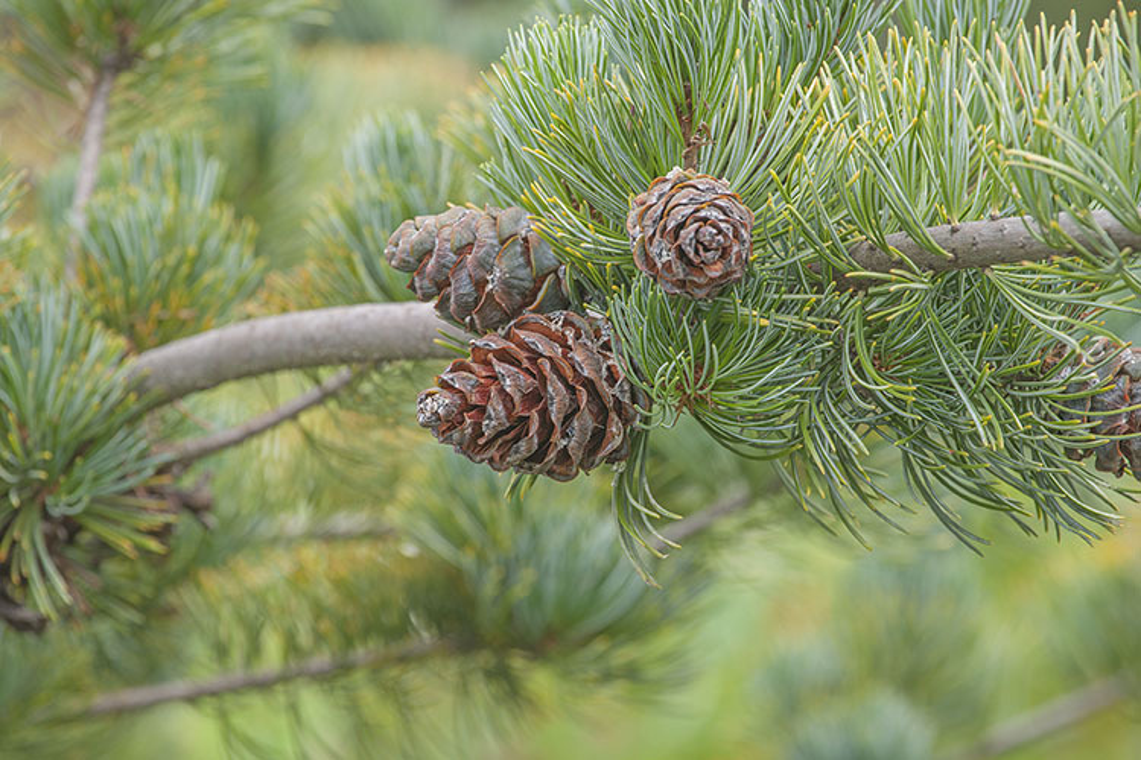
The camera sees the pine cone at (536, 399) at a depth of 44.5 cm.
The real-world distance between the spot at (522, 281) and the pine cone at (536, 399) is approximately 3.7 cm.
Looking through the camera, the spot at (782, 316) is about 43.6 cm away.
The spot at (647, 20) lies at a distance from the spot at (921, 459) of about 14.8 cm.
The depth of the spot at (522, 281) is 46.0 cm.
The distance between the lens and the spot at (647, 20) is 44.5 cm.
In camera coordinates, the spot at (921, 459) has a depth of 45.7 cm.
